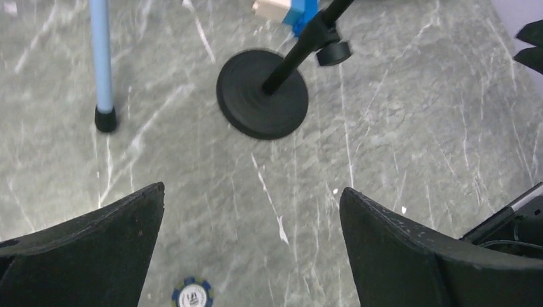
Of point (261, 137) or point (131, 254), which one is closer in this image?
point (131, 254)

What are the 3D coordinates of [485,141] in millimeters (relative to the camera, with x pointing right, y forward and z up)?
(351, 500, 20)

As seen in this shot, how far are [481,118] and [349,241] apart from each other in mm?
504

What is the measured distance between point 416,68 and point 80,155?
478 millimetres

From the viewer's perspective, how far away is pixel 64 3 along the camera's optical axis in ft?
1.026

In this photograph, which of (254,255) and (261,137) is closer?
(254,255)

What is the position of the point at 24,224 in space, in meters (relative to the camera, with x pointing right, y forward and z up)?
(-0.217, 0.256, -0.062)

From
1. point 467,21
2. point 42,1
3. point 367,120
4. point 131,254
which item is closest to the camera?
point 131,254

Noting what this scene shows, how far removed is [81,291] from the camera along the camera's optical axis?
8.1 cm

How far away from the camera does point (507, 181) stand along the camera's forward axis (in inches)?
19.47

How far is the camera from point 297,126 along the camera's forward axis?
0.367 meters

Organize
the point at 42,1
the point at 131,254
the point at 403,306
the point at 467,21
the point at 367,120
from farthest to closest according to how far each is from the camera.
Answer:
the point at 467,21 → the point at 367,120 → the point at 42,1 → the point at 131,254 → the point at 403,306

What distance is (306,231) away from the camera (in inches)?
13.76

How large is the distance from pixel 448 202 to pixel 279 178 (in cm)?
26.4

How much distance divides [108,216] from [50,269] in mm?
30

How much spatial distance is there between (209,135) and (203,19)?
5.89 inches

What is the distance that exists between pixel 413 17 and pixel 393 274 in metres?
0.538

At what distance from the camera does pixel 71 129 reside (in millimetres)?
287

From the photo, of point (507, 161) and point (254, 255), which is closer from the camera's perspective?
point (254, 255)

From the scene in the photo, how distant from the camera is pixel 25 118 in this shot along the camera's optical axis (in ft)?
0.902

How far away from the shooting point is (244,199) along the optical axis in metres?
0.332

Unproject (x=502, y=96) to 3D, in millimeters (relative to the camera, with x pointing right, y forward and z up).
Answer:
(412, 546, 102)

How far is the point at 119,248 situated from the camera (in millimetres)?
103
